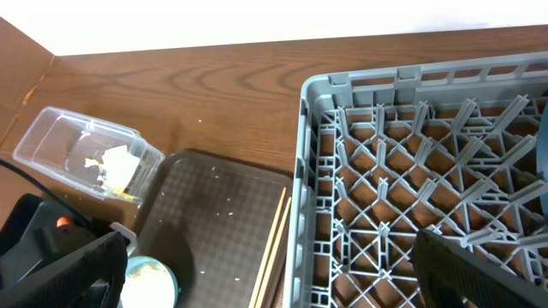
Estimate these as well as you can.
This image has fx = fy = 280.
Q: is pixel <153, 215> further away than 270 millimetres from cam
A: yes
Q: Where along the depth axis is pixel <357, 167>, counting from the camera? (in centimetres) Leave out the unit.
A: 44.2
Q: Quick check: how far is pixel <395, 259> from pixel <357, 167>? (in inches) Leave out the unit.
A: 5.6
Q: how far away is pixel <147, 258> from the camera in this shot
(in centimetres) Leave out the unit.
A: 41.6
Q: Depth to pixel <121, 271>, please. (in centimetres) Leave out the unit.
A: 8.6
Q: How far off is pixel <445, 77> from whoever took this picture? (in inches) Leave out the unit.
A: 15.6
